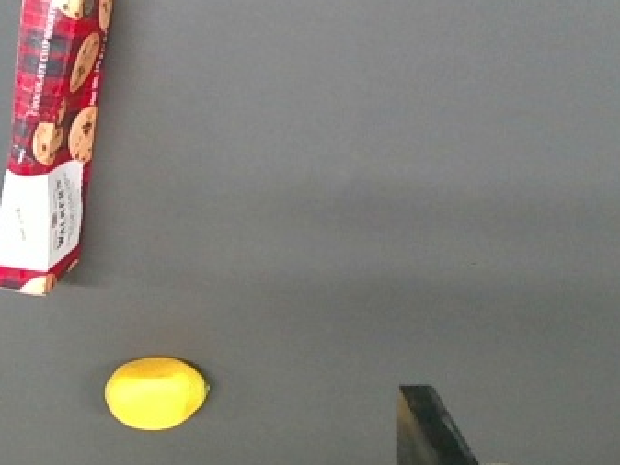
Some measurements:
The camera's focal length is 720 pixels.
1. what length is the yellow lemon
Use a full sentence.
The longest visible dimension of the yellow lemon is 0.082 m.
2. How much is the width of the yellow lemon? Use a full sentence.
The width across the yellow lemon works out to 0.056 m.
